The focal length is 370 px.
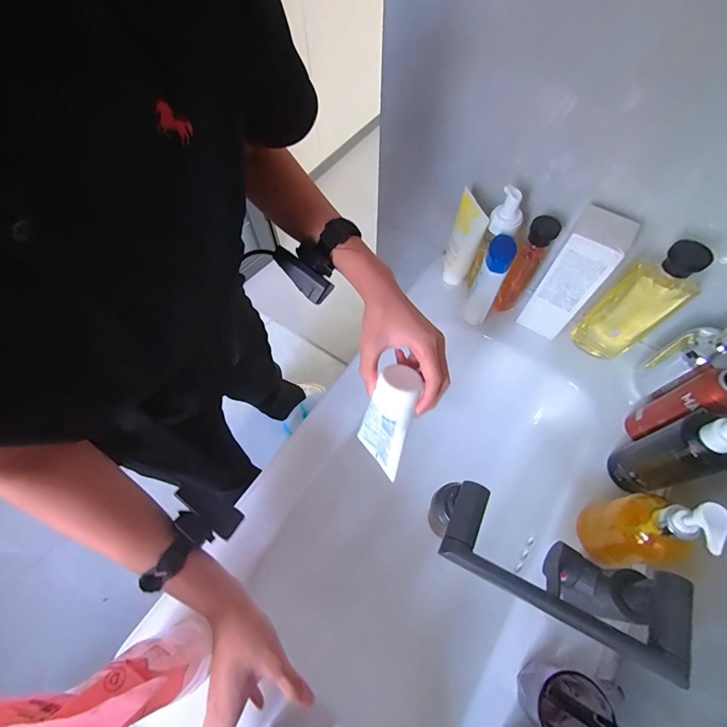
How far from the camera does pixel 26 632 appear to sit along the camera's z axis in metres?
1.336

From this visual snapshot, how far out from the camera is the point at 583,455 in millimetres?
550

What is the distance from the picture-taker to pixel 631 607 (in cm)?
34.9

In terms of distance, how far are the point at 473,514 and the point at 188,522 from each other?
0.269 metres

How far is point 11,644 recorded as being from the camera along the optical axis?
4.248 ft

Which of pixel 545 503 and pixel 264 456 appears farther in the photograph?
pixel 264 456

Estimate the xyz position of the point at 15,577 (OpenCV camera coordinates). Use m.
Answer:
(-1.359, 0.834, 1.435)

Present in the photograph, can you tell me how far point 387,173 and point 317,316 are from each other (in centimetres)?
120.4

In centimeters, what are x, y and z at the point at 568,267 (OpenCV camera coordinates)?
(28.1, -13.1, 50.4)

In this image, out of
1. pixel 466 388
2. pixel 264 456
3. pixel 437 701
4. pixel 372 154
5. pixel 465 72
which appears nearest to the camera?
pixel 437 701

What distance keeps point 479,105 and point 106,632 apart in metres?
2.009

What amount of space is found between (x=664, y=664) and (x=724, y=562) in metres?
0.169

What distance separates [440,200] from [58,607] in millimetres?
1964

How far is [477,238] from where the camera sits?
0.564 meters

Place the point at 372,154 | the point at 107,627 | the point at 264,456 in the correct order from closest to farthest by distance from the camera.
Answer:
the point at 264,456 → the point at 107,627 → the point at 372,154

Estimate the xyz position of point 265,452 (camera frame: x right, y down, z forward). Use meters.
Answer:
(-0.317, 0.287, 1.186)

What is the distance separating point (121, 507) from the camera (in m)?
0.332

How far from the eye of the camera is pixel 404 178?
25.04 inches

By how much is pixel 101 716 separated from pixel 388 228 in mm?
753

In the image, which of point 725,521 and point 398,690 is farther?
point 398,690

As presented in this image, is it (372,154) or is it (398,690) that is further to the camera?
(372,154)

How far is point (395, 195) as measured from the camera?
2.221ft

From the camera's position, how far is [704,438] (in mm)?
382
